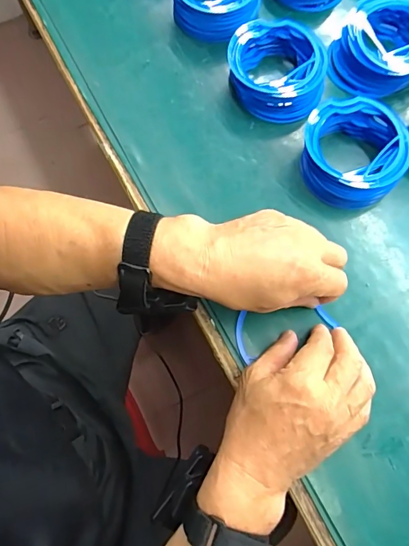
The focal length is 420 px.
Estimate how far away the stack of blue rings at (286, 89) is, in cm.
44.3
